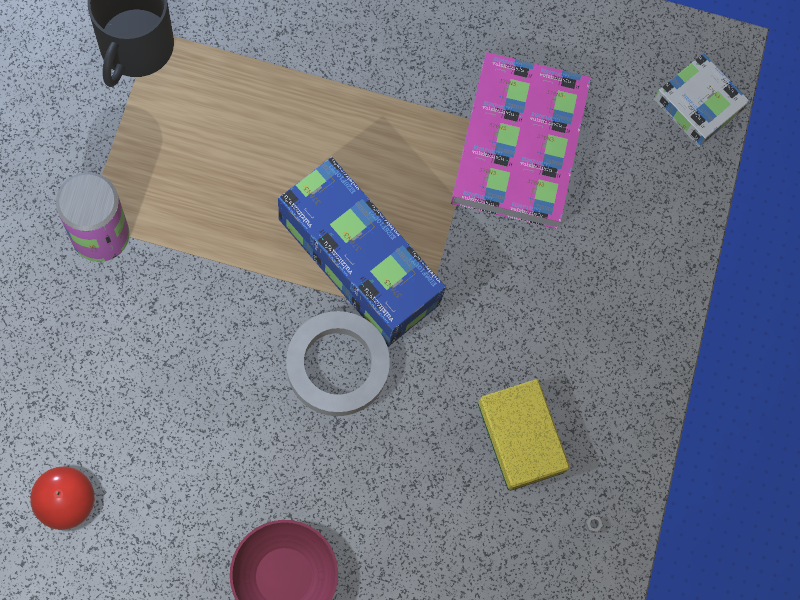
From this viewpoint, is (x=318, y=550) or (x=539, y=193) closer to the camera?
(x=318, y=550)

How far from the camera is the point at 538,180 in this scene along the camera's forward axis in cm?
175.9

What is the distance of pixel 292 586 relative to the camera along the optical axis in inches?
64.62

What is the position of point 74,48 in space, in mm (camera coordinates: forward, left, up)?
(1794, 385, 297)

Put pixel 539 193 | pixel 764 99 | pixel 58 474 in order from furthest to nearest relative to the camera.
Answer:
pixel 764 99
pixel 539 193
pixel 58 474

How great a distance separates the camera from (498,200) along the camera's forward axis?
1.75 m

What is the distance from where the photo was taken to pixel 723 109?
5.898 ft

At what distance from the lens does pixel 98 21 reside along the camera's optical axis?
1761mm

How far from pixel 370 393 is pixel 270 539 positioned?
19.3cm

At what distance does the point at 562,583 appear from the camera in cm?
166.6

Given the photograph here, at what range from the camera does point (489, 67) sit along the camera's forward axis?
179.3 centimetres

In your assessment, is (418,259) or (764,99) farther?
(764,99)

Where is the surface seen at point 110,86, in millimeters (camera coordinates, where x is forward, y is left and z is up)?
(1737, 331, 244)

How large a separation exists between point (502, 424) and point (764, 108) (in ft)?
3.89

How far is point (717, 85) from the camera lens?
1805 mm

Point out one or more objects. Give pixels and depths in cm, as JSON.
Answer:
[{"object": "bowl", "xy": [284, 564], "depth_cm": 164.7}, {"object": "sponge", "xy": [523, 435], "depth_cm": 167.4}]

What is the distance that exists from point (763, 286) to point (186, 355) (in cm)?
119.8

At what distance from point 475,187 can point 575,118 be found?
0.488ft
